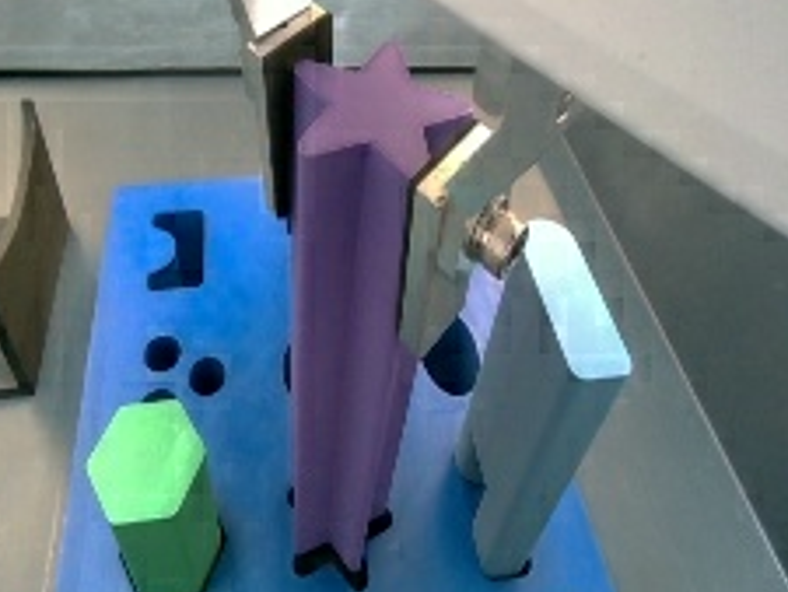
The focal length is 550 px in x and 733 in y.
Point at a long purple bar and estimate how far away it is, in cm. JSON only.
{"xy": [362, 138], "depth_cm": 12.2}
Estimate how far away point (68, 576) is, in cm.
22.0
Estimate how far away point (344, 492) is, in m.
0.199
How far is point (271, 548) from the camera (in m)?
0.232
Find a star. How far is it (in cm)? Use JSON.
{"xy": [379, 106], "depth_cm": 12.8}
